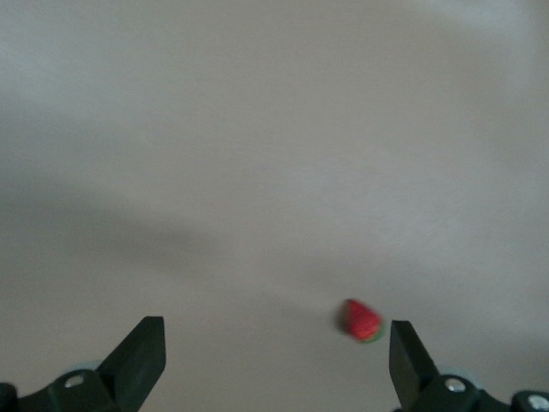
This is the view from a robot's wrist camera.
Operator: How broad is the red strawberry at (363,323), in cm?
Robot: 3.9 cm
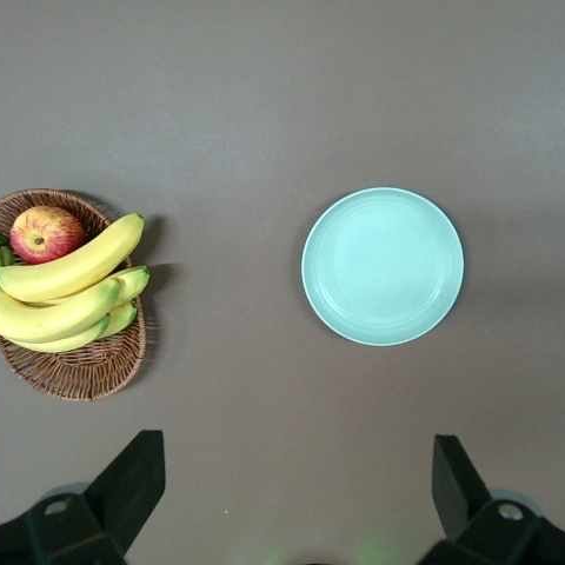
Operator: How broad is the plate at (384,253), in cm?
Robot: 20.0 cm
